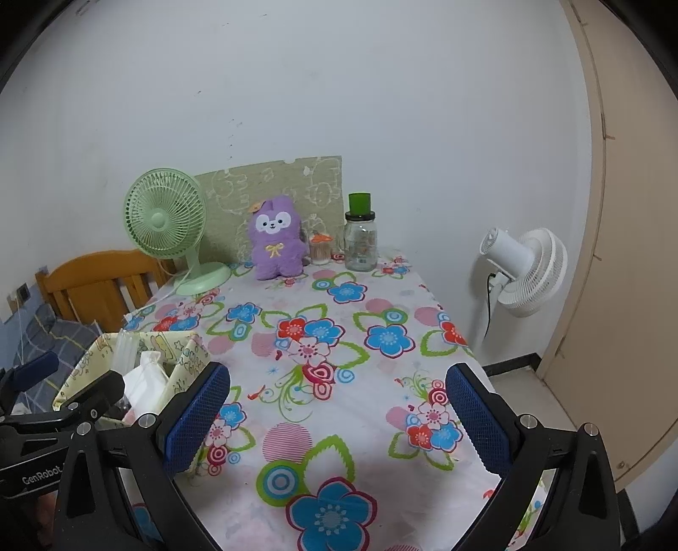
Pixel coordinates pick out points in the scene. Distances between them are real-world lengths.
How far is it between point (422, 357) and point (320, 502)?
252 millimetres

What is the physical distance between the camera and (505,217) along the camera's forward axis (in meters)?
0.743

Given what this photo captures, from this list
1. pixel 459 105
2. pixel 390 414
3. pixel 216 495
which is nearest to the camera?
pixel 216 495

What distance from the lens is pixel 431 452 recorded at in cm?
23.4

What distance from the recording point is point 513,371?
1.154m

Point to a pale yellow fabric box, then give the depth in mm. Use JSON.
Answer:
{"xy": [187, 360], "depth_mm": 254}

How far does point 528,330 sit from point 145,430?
4.545 ft

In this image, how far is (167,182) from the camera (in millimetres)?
438

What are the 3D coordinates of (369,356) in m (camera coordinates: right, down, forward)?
(0.049, 0.100, 0.384)

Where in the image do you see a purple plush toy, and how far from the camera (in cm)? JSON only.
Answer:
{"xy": [278, 237], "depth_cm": 62.0}

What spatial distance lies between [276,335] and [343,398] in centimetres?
17.8

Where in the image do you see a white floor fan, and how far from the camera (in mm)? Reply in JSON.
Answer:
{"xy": [526, 271], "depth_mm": 613}

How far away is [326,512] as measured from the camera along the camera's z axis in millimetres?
183

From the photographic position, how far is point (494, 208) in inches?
28.71

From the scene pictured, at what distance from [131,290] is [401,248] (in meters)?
0.954

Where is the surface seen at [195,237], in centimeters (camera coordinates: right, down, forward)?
(-32.5, -12.3, 53.1)

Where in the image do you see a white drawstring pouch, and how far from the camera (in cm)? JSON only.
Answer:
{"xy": [144, 382], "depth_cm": 24.3}

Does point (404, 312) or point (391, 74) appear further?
point (391, 74)

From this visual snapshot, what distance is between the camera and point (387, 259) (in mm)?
709

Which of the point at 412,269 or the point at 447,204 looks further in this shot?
the point at 447,204

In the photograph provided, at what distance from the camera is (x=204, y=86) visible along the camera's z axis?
0.496 metres
